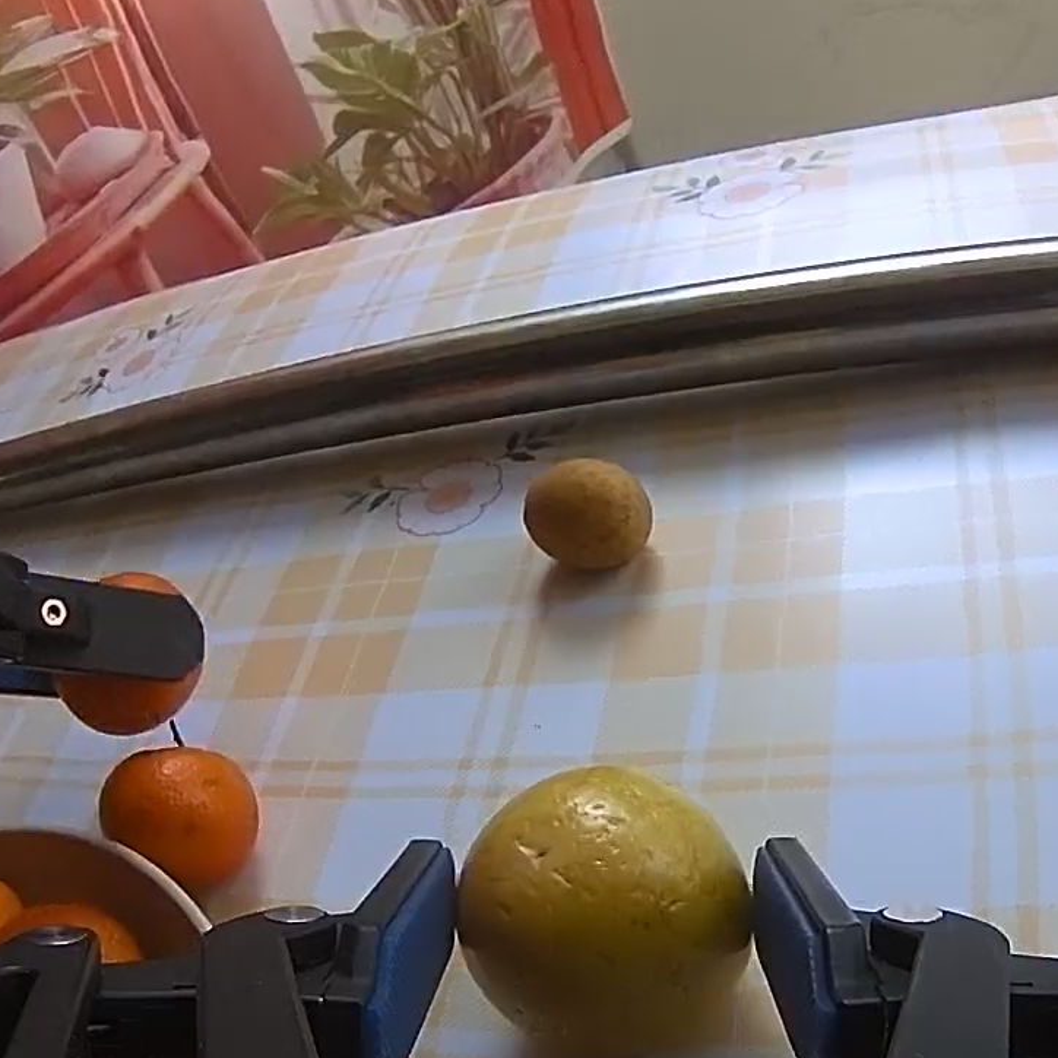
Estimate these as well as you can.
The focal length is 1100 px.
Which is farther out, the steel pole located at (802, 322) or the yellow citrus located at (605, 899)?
The steel pole
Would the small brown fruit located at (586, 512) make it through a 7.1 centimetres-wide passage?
Yep
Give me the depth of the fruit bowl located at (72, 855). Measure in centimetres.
Approximately 21.1 centimetres
